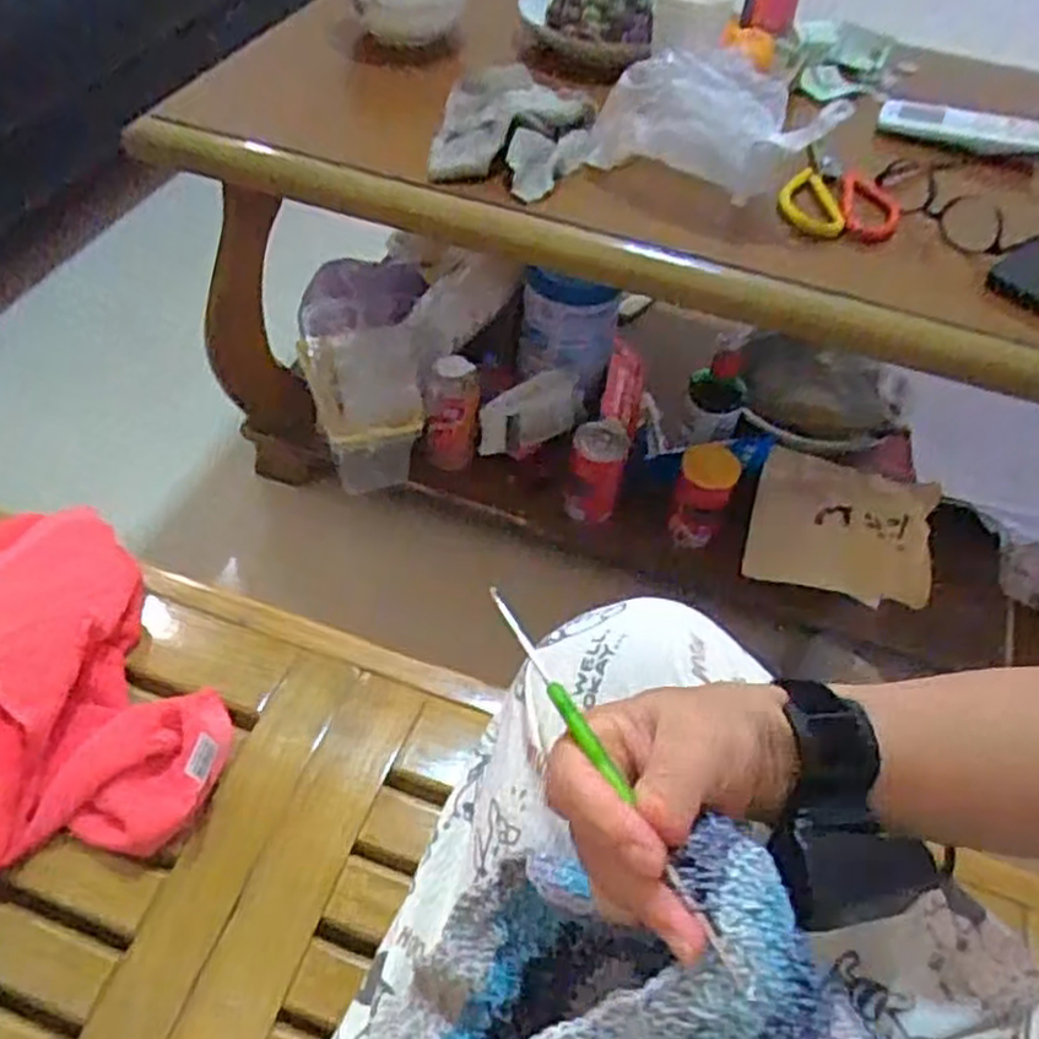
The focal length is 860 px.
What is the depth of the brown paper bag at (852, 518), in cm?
99.5
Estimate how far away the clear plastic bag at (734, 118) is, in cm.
73.3
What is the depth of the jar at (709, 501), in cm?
99.7
